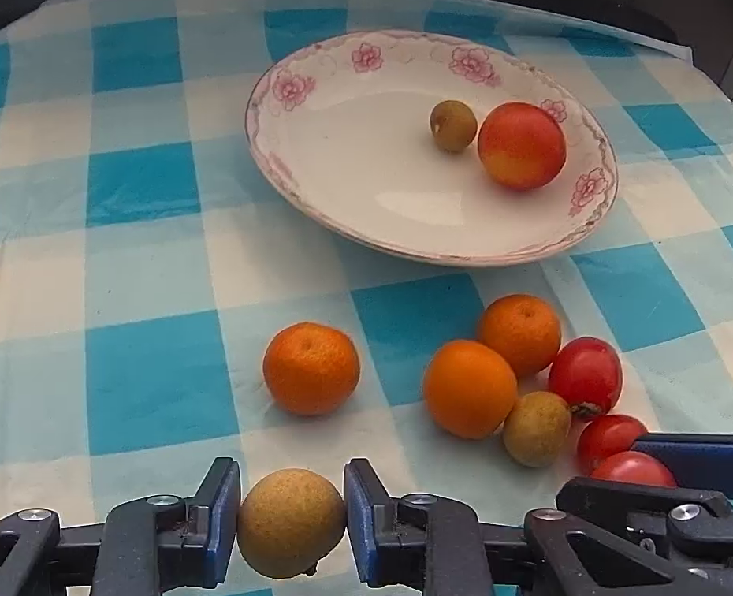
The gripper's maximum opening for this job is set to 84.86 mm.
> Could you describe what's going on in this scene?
A gripper is at a small round brown fruit on a table covered with a blue and white checked cloth. Several orange, red and brown fruits lie nearby. Behind them is a white dish with pink flowers, holding a small brown fruit and a larger red-orange one.
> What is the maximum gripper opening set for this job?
84.86 mm
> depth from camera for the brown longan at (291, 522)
I'd say 12.8 centimeters.
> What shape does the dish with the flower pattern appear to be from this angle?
It looks like an oval with a smooth, curved rim.
